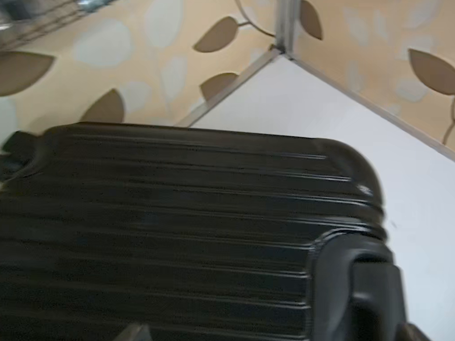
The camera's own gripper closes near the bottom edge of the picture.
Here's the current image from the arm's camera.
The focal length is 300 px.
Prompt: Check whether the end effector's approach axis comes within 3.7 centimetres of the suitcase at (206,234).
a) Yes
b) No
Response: b)

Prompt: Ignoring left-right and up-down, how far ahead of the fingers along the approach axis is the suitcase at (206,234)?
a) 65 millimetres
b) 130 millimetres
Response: b)

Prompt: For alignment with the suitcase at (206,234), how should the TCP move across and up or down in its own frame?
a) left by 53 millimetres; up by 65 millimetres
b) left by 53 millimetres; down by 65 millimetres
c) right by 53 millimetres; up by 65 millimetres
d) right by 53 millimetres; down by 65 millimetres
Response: b)

